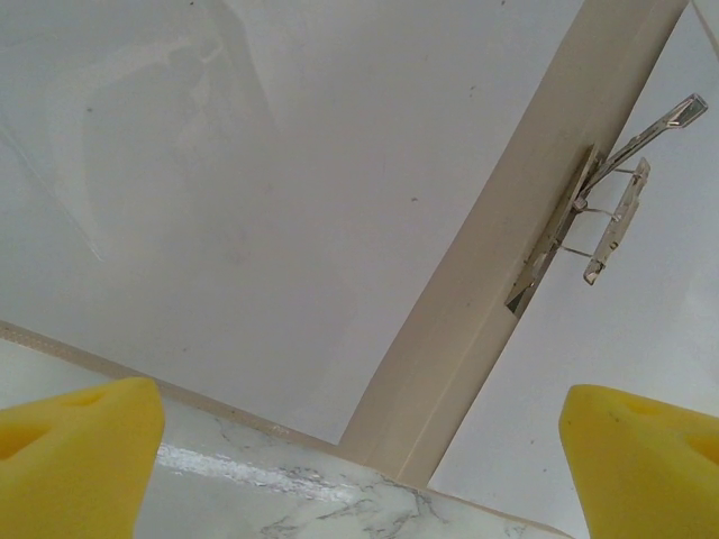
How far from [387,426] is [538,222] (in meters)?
0.131

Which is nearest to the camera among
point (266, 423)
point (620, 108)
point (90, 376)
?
point (90, 376)

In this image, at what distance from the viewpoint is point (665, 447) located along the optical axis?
0.065m

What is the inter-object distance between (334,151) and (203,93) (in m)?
0.055

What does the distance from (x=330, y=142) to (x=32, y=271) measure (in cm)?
12.0

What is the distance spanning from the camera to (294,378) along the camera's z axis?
194 millimetres

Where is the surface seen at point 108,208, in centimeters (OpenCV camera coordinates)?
(-9.0, -2.1, 15.7)

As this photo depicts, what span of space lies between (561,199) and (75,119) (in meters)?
0.223

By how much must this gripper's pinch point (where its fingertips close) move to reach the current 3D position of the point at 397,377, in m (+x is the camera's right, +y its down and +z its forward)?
(0.018, 0.024, 0.119)

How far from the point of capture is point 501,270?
0.227 m

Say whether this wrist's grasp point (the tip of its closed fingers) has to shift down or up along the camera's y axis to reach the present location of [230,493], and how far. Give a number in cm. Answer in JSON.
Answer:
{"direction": "down", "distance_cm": 7.0}

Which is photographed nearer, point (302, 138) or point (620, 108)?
point (302, 138)

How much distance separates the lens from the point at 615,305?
26.5cm

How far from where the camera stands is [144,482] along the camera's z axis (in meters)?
0.090

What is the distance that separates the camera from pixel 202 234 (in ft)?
0.559

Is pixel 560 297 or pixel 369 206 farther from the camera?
pixel 560 297

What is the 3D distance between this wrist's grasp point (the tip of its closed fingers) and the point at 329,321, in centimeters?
10.2

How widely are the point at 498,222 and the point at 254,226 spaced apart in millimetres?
121

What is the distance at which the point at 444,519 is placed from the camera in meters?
0.243

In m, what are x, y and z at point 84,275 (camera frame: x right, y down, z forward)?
(-0.099, 0.003, 0.158)

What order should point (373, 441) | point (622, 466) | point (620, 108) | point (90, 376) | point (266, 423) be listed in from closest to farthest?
point (622, 466) < point (90, 376) < point (266, 423) < point (373, 441) < point (620, 108)

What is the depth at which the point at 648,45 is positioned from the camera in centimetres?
24.1

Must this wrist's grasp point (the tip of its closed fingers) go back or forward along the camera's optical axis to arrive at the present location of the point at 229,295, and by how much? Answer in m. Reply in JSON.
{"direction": "forward", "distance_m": 0.083}

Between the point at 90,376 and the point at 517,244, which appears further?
the point at 517,244

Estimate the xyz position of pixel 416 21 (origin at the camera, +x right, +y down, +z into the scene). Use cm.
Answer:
(2.5, -10.6, 18.8)

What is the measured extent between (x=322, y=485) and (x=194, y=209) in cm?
14.1

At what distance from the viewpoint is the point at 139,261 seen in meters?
0.164
